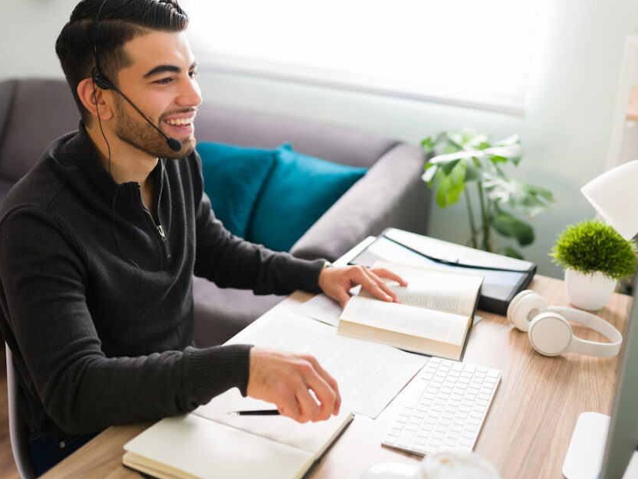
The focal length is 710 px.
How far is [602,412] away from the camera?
43.9 inches

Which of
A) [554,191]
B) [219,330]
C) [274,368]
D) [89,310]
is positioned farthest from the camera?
[554,191]

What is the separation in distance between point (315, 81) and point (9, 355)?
5.96 feet

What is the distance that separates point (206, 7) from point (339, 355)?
81.6 inches

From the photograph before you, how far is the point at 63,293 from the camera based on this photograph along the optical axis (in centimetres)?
106

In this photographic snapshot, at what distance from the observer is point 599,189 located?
1.22m

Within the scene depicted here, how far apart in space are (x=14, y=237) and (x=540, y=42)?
1.86 m

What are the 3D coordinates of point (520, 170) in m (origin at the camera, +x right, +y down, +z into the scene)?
(0.70, -0.24, 2.50)

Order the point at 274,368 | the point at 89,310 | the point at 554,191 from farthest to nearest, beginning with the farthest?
the point at 554,191
the point at 89,310
the point at 274,368

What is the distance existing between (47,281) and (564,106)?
186 centimetres

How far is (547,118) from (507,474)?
5.60 feet

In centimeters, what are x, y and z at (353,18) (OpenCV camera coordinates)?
(12, -81, 262)

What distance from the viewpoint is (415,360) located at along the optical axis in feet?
4.04

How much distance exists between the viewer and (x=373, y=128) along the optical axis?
2720mm

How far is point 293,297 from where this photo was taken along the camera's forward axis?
1.46 metres

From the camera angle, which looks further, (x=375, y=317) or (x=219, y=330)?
(x=219, y=330)

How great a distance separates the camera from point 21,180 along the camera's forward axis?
121 cm

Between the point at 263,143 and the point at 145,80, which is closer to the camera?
the point at 145,80

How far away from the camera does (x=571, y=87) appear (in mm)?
2347

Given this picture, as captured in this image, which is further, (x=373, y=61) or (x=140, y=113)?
(x=373, y=61)

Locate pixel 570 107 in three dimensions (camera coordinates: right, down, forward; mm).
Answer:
(827, -435, 2365)

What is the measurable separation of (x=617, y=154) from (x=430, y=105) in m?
0.95

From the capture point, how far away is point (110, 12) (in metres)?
1.22
